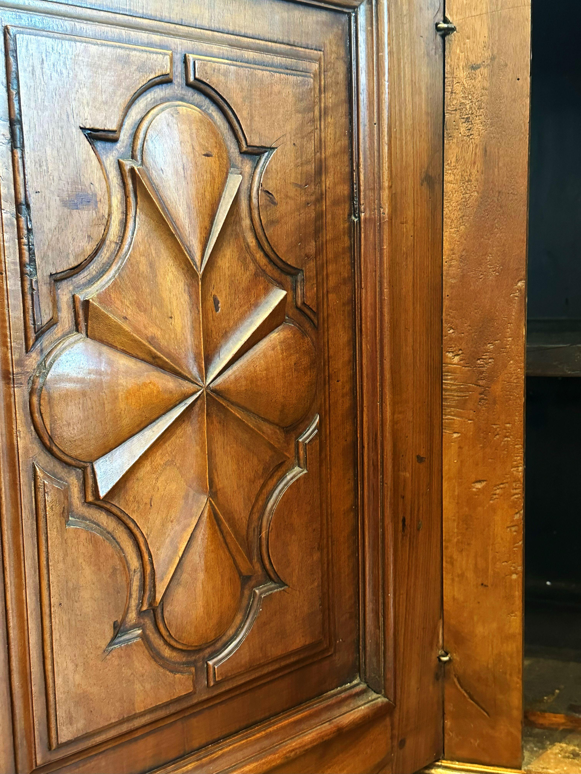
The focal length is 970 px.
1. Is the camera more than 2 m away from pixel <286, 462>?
No.
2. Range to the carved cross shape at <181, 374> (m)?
0.645 m.
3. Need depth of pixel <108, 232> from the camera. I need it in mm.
615 mm.
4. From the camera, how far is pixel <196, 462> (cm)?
65.4 cm.
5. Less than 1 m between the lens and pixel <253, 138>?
Yes.
